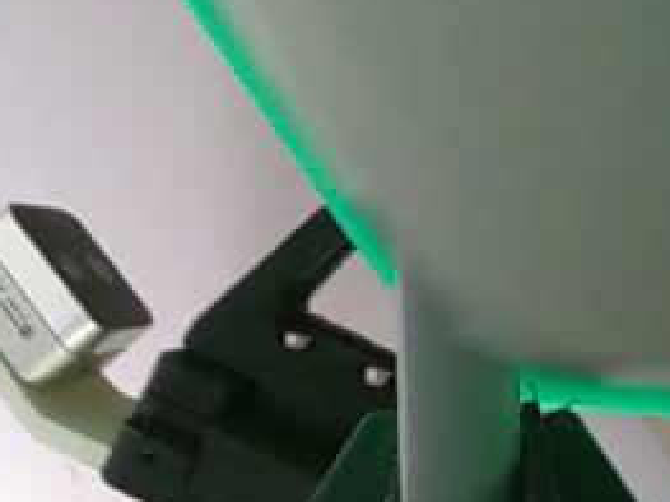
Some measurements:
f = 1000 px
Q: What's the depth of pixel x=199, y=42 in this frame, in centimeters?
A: 61.6 cm
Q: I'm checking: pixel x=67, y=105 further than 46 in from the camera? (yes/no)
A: no
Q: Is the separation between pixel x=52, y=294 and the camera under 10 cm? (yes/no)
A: no
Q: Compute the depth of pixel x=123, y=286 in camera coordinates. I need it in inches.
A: 11.6 in
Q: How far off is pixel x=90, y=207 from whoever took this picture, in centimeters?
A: 62.5 cm
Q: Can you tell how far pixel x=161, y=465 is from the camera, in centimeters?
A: 23.0 cm
